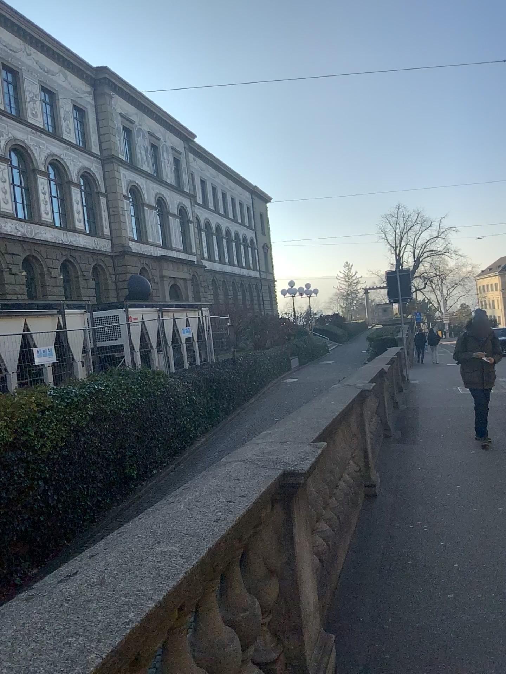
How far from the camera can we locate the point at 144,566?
1281 millimetres

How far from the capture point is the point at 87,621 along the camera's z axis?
1045 millimetres

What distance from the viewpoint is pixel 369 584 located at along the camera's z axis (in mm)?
3455

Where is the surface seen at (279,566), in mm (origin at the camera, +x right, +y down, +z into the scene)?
(114, 979, 2318)

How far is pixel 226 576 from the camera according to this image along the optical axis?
1.92 metres

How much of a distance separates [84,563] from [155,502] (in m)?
0.48

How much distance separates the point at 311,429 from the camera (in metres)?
3.19

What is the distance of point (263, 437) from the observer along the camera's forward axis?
9.27ft

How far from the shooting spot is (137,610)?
1.09 metres

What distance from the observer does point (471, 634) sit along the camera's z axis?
113 inches

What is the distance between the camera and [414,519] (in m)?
4.68

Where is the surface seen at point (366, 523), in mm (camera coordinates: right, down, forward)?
(941, 1599, 4605)

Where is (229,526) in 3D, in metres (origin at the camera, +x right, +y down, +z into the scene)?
(-0.07, 0.57, 1.62)

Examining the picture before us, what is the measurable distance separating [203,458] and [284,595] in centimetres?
65
